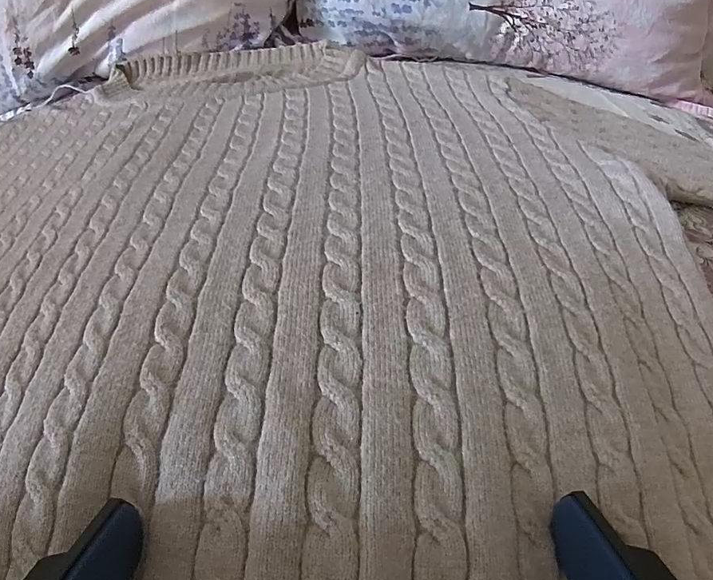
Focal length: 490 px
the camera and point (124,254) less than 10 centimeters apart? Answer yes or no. No
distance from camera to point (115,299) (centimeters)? 15.7 centimeters.
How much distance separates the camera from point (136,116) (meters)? About 0.301 meters.
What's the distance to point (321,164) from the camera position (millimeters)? Close to 230 millimeters.
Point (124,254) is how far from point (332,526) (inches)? 5.3 inches
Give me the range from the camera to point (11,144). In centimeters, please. 30.0 centimeters or so.
